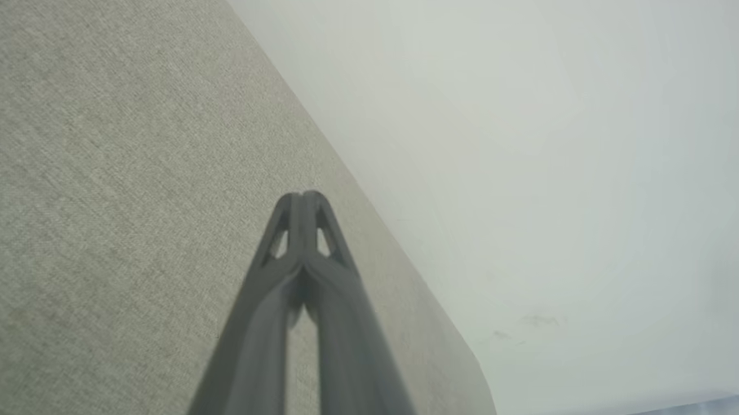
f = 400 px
### How much distance separates the camera from pixel (572, 256)? Give it in centimeters.
I'd estimate 83 centimetres.

### For the log: distance between pixel (475, 274) and pixel (479, 289)? Give it in centimeters.
Straight line: 5 centimetres.

### For the log: distance between pixel (572, 256) and pixel (582, 0)? Give it in centimeters.
Straight line: 48 centimetres.

